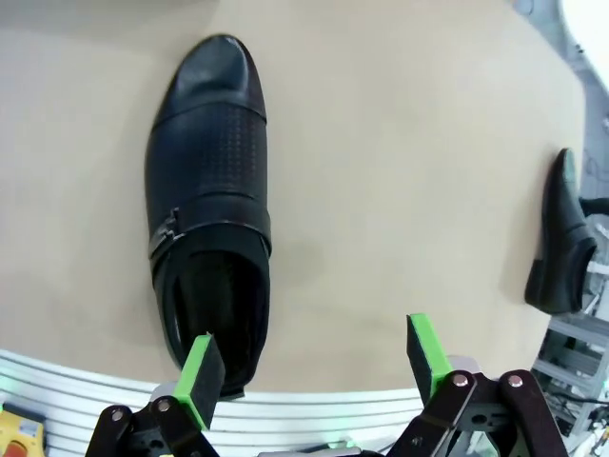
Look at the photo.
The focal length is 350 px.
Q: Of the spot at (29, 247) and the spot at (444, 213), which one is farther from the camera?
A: spot at (444, 213)
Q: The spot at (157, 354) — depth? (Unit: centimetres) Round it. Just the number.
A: 28
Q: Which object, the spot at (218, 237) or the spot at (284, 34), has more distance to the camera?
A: spot at (284, 34)
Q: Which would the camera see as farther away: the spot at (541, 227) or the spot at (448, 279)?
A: spot at (541, 227)
